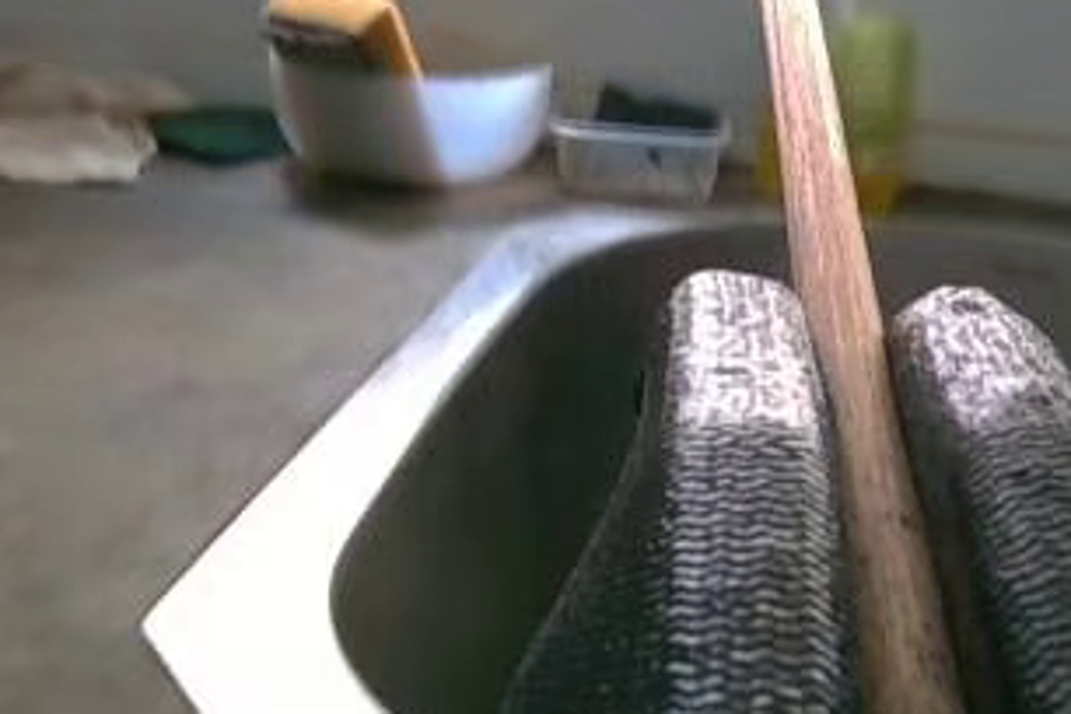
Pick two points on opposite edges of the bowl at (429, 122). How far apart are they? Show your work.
True size: about 12.1 cm
Opposite edges: (278, 115), (544, 128)
Size in the image = sqrt((544 - 278)^2 + (128 - 115)^2) = 266 px
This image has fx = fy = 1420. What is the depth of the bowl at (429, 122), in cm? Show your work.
Depth = focal length * true size / size in the image = 1420 * 12.1 / 266 = 64.6 cm
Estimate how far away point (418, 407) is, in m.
0.422
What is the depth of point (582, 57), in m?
0.732
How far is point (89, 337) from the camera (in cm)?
45.3
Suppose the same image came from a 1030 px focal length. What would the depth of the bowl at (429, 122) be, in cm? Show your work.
Depth = focal length * true size / size in the image = 1030 * 12.1 / 266 = 46.9 cm
